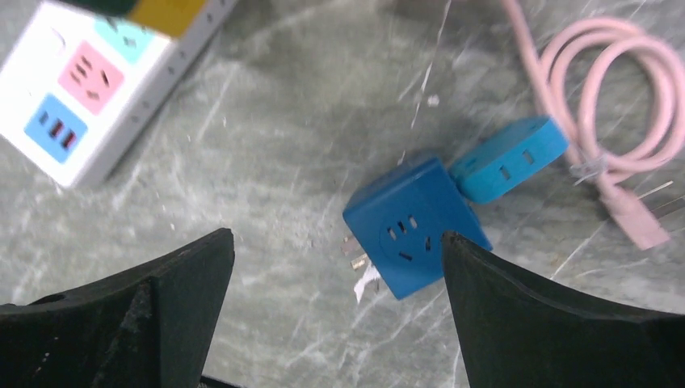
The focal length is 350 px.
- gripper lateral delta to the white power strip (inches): 6.1 left
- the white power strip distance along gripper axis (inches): 4.4
